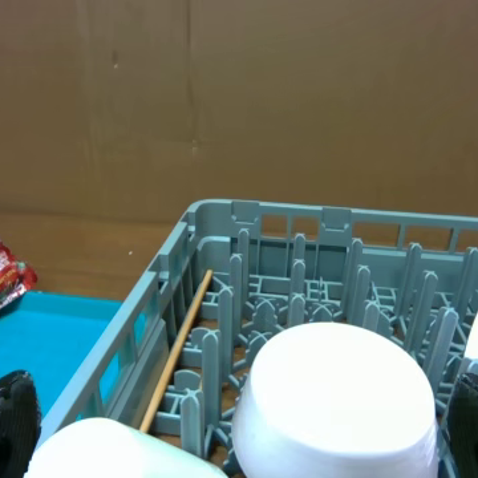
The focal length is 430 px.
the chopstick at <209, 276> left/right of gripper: Left
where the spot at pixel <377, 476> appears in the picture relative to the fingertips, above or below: Below
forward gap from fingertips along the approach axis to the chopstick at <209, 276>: 32cm
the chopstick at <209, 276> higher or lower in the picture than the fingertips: Higher
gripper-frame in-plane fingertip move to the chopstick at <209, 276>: Left by 4cm and down by 15cm
